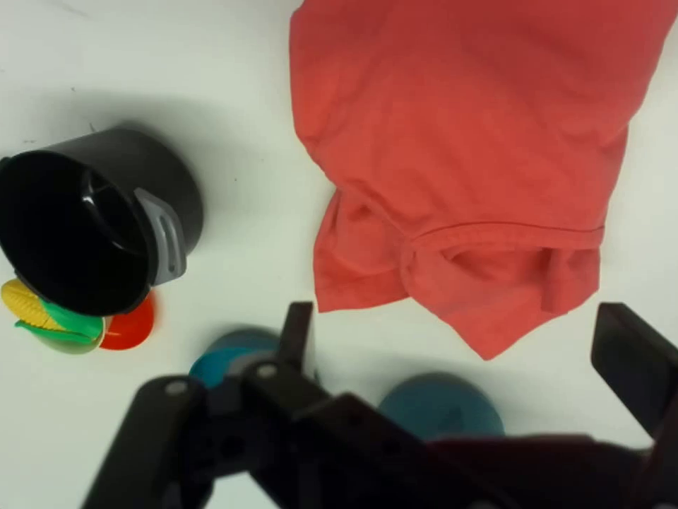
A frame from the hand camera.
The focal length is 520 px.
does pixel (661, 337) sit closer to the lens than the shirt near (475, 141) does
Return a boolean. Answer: True
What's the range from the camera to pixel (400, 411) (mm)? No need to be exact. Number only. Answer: 404
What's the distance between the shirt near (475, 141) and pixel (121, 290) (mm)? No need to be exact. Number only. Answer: 258
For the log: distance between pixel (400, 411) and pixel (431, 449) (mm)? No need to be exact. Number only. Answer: 332
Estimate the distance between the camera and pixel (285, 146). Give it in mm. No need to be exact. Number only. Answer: 364
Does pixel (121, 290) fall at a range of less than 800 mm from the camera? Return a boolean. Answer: True
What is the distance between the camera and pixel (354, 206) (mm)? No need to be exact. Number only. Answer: 349
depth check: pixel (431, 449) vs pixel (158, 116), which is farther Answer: pixel (158, 116)
